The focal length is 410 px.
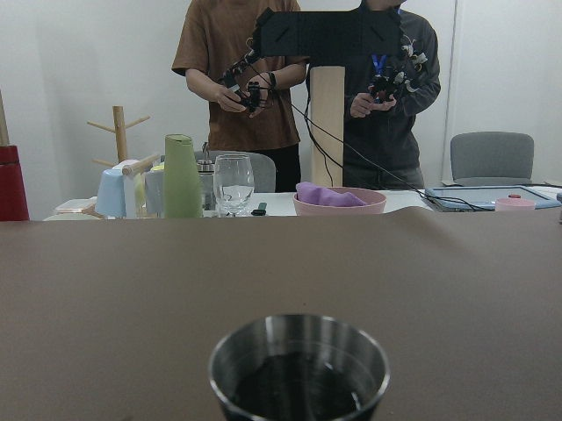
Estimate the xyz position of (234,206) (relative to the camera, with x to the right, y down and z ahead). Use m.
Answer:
(-0.088, -0.012, 0.758)

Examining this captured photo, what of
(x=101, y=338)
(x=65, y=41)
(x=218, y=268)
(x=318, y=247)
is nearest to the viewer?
(x=101, y=338)

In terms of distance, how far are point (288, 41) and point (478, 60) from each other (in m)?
1.820

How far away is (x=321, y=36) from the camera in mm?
1183

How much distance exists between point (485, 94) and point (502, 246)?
93.91 inches

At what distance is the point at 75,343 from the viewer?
327 millimetres

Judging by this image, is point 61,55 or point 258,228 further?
point 61,55

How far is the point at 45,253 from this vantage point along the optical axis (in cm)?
53.3

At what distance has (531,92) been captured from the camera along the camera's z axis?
2570 millimetres

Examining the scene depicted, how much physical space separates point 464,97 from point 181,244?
2487 millimetres

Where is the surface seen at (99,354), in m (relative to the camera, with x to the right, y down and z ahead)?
(-0.139, 0.109, 0.312)

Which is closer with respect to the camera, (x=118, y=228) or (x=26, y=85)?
(x=118, y=228)

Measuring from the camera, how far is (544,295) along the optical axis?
0.395 meters

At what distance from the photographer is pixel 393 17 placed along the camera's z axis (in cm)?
117.3

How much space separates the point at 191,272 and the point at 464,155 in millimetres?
2120

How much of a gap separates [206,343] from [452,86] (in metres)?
2.616

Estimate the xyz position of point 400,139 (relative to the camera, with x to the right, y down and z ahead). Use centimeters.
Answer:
(47.6, -29.2, 162.9)

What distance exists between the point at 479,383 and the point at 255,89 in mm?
1351

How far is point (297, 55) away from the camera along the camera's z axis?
1.197 meters

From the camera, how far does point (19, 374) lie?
0.947 feet

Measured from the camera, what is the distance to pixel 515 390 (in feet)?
0.872

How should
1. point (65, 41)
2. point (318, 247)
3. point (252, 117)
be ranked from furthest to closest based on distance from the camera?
point (65, 41)
point (252, 117)
point (318, 247)

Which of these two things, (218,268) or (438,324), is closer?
(438,324)
